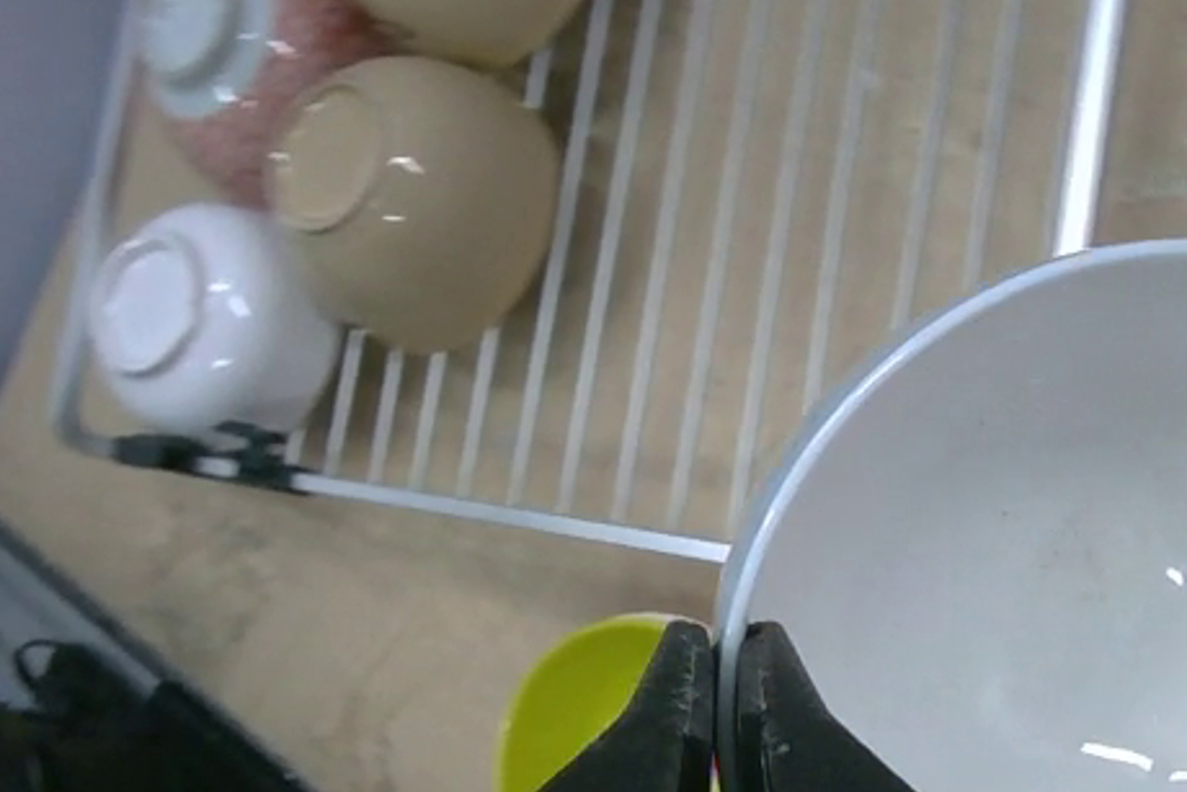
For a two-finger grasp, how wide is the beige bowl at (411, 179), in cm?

roughly 10.5 centimeters

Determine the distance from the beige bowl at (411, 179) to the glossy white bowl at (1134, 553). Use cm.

Estimated: 30.9 centimeters.

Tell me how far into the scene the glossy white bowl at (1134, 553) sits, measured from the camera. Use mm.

Roughly 173 millimeters.

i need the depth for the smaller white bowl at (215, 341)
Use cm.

I'd estimate 44.1 centimeters.

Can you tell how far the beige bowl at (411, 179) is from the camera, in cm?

39.3 centimeters, roughly.

